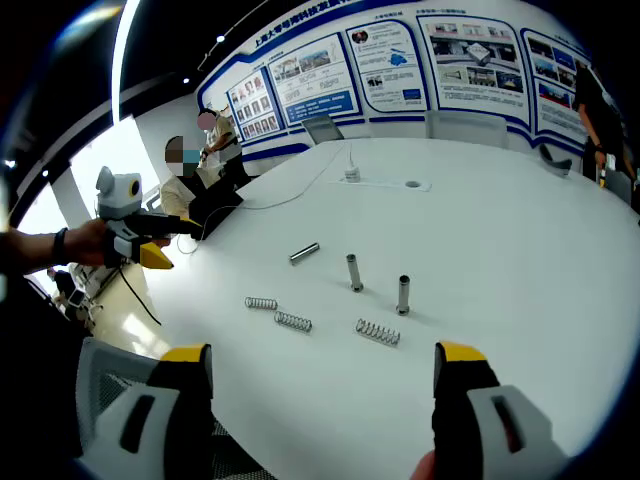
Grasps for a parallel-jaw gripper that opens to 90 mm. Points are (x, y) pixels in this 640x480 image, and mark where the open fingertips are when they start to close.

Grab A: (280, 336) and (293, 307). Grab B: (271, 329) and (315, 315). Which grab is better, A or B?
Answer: A

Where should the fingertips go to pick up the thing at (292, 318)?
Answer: [[286, 334], [299, 312]]

